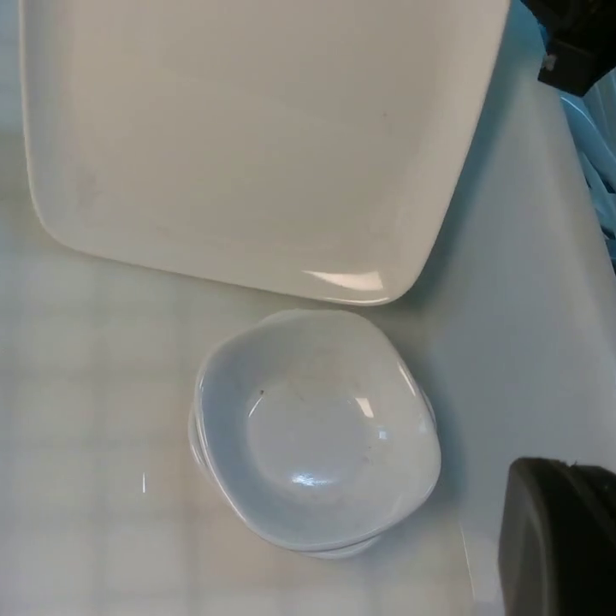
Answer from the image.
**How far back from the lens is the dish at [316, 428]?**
~44.3 cm.

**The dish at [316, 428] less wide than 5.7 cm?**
No.

